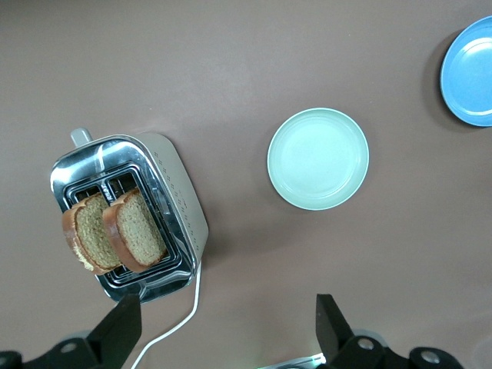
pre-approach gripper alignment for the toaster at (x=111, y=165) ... left 18 centimetres and up 7 centimetres
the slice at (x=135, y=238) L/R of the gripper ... left
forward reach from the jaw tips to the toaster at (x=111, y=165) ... 25 centimetres
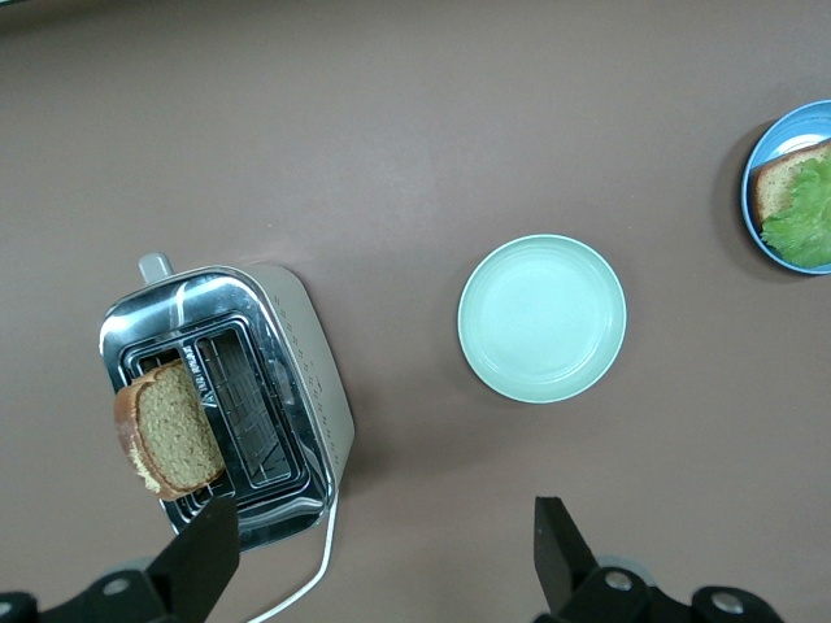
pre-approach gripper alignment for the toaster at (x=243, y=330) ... left 14 centimetres and up 3 centimetres
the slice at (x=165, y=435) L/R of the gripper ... left
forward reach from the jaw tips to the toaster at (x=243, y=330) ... 26 centimetres
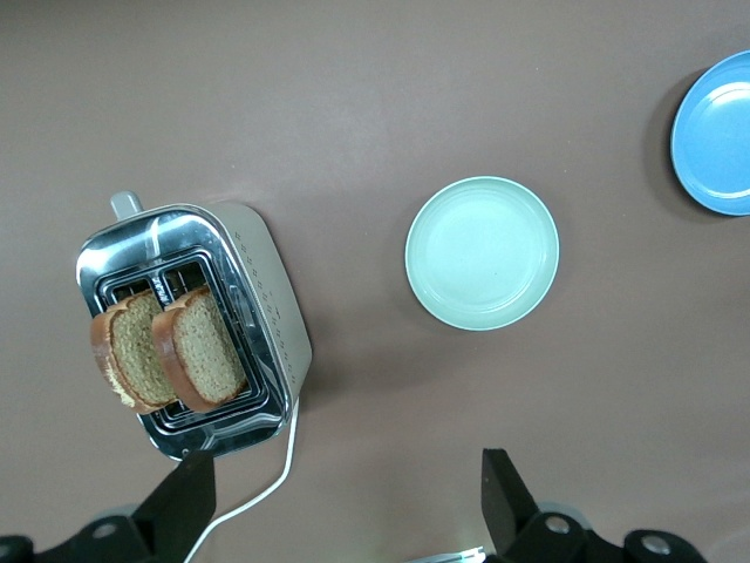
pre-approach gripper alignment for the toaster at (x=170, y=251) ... left 18 centimetres and up 7 centimetres
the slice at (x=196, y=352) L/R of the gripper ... left
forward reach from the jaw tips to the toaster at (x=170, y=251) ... 26 centimetres
